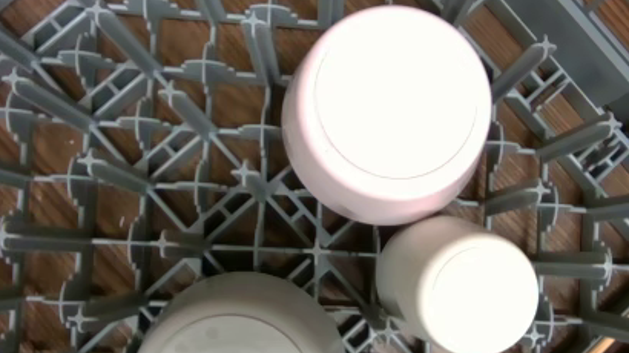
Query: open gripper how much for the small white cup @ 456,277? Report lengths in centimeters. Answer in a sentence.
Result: The small white cup @ 456,277 has a width of 5.5 centimeters.
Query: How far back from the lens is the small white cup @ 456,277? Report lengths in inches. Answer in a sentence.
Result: Along the camera's viewing axis, the small white cup @ 456,277 is 8.8 inches out.
